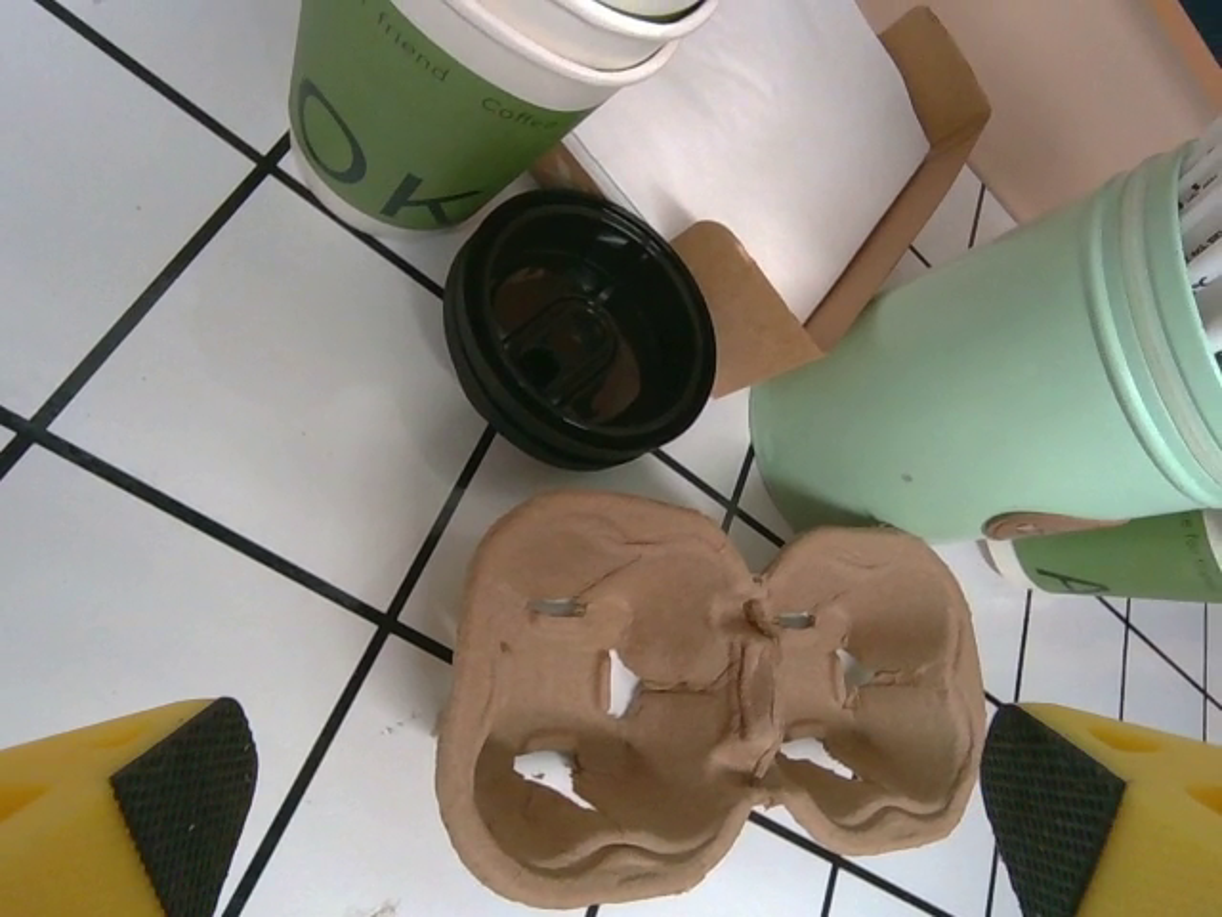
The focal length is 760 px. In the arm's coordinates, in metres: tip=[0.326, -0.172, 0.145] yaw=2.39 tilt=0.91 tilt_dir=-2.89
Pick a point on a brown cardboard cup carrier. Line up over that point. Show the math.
Brown cardboard cup carrier: pixel (707, 698)
Where the gripper would land: (326, 697)
Error right in the picture ≈ 0.111 m
Error up in the picture ≈ 0.000 m
Picture right, in the arm's axes = (cos(yaw), sin(yaw)) = (cos(2.39), sin(2.39)) = (-0.731, 0.683)
Picture up, in the arm's axes = (-sin(yaw), cos(yaw)) = (-0.683, -0.731)
Move = error right * picture right + error up * picture up = 0.111 * (-0.731, 0.683) + 0.000 * (-0.683, -0.731) = (-0.081, 0.076) m
Goal = tip + move = (0.326, -0.172) + (-0.081, 0.076) = (0.245, -0.096) m
Distance to move = sqrt((-0.081)^2 + 0.076^2) = 0.111 m
Lined up before the move (within 0.02 m)? 0.111 >= 0.02, so no
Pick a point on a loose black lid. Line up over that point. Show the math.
Loose black lid: pixel (579, 329)
Where the gripper would land: (326, 697)
Error right in the picture ≈ 0.064 m
Error up in the picture ≈ 0.116 m
Picture right, in the arm's axes = (cos(yaw), sin(yaw)) = (cos(2.39), sin(2.39)) = (-0.731, 0.683)
Picture up, in the arm's axes = (-sin(yaw), cos(yaw)) = (-0.683, -0.731)
Move = error right * picture right + error up * picture up = 0.064 * (-0.731, 0.683) + 0.116 * (-0.683, -0.731) = (-0.126, -0.041) m
Goal = tip + move = (0.326, -0.172) + (-0.126, -0.041) = (0.200, -0.213) m
Distance to move = sqrt((-0.126)^2 + (-0.041)^2) = 0.133 m
Lined up before the move (within 0.02 m)? 0.133 >= 0.02, so no
